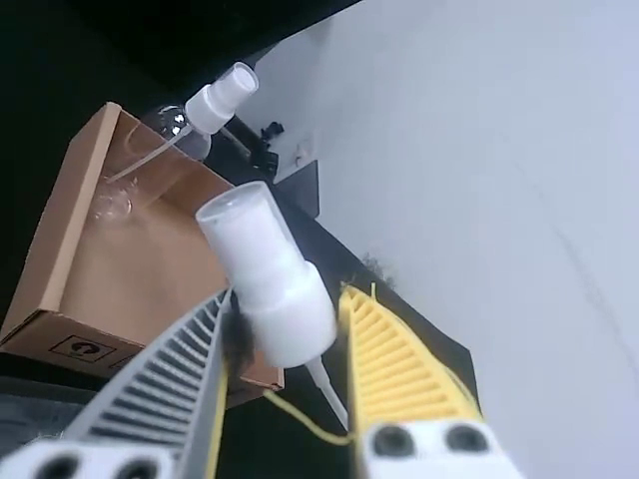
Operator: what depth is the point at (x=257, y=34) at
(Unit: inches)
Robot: Around 22.4in.
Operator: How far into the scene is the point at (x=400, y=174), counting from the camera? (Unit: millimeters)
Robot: Around 1164mm.
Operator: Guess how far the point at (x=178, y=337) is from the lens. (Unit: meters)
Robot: Around 0.104m.
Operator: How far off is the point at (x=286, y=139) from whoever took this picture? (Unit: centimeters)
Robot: Around 172.5cm.
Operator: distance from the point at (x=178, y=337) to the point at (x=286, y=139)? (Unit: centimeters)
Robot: Around 166.6cm.
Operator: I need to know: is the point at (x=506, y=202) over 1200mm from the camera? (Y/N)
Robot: N.
